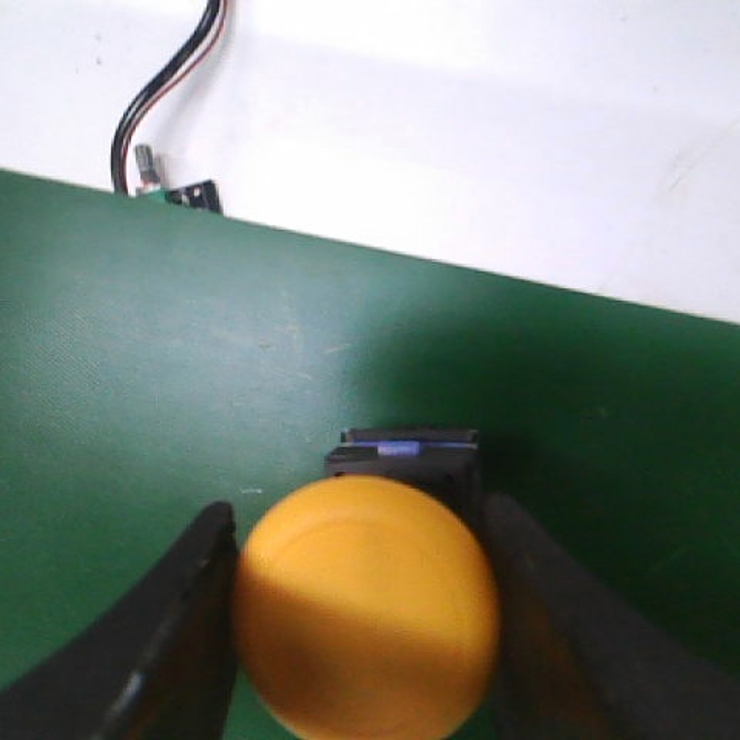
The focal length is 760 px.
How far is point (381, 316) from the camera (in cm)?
19.4
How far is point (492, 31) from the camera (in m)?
0.264
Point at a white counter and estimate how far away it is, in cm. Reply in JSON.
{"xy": [558, 124], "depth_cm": 26.1}
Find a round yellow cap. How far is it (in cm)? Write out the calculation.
Pixel: (366, 609)
Edges: (235, 607), (498, 607)
Apparent size = 498 - 235 = 263 px
Actual size ≈ 3.4 cm
Distance from the camera = focal length × actual size / apparent size = 760 × 3.4 / 263 = 9.8 cm
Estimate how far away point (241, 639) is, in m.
0.100
